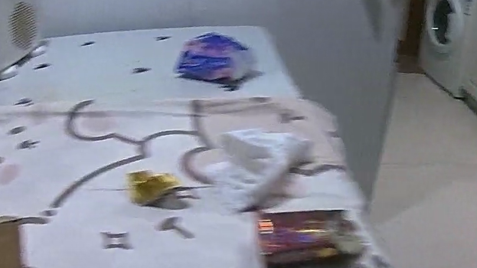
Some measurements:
Does nudging the white fan heater toward the left edge of the picture mean closing in on the gold wrapper sideways?
A. yes B. no
B. no
After swapping the white fan heater with the gold wrapper, is the gold wrapper on the right or left side of the white fan heater, as seen by the camera?
A. right B. left
B. left
With +z pointing forward from the camera, does the white fan heater have the lesser z coordinate compared with the dark red snack packet at (303, 241)?
A. yes B. no
B. no
Would the gold wrapper take up less of the picture if it were relocated to the white fan heater's position?
A. no B. yes
B. yes
